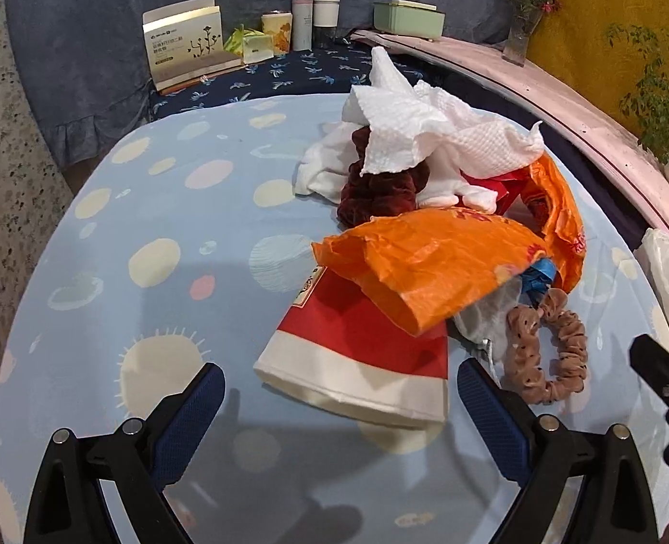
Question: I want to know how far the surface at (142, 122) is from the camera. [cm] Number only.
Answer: 61

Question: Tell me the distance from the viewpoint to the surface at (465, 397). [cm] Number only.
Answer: 10

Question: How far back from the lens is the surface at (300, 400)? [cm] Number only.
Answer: 14

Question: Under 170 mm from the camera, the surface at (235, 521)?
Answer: yes

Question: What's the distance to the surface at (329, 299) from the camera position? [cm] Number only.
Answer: 14

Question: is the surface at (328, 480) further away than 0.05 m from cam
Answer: yes

